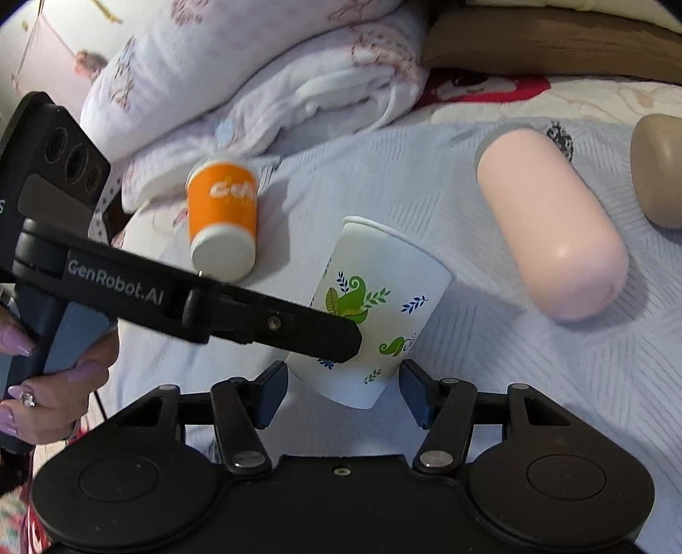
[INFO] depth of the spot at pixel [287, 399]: 202 mm.
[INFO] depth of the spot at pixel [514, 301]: 165 mm.
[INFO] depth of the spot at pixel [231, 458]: 56 mm.
